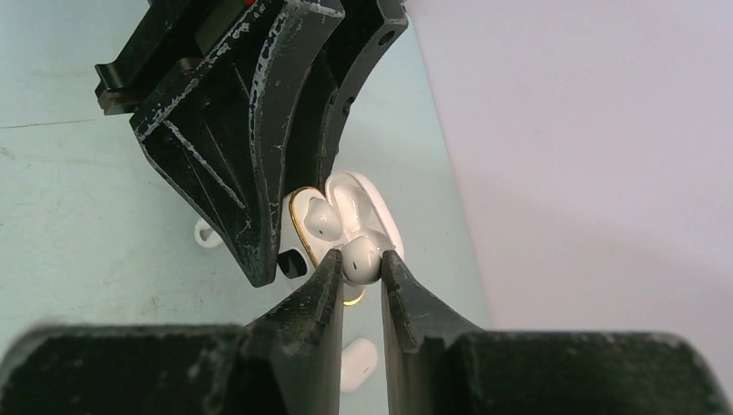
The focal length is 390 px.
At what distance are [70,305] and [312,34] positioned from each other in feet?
0.828

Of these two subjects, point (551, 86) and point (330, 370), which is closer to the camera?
point (330, 370)

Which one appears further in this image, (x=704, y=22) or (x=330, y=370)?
(x=704, y=22)

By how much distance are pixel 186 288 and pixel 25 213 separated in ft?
0.383

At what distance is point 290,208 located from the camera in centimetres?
15.8

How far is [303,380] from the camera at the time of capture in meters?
0.051

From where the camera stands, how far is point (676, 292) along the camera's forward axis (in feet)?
1.857

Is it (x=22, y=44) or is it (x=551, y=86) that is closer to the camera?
(x=22, y=44)

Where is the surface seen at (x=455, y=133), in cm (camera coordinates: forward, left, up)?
(79.9, -18.1, 15.1)

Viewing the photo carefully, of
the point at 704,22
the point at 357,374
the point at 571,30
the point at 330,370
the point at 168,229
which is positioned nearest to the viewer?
the point at 330,370

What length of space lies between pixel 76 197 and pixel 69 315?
8.2 cm

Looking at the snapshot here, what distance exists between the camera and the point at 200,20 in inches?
4.89

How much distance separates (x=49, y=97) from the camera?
27.9 centimetres

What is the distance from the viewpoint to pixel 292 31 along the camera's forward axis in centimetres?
10.9

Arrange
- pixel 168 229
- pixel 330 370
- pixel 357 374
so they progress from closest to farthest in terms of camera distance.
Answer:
pixel 330 370, pixel 168 229, pixel 357 374

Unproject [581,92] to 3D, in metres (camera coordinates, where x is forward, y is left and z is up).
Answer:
(0.656, -0.360, 0.193)

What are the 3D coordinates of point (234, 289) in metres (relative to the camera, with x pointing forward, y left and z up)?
(0.346, 0.117, -0.073)

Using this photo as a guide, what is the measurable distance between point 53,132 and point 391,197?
0.411 m

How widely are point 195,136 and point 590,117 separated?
26.44 inches

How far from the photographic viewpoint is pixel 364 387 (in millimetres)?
431

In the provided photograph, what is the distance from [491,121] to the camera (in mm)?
754

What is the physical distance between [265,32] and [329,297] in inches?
3.03

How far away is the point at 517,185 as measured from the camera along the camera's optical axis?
2.351 feet
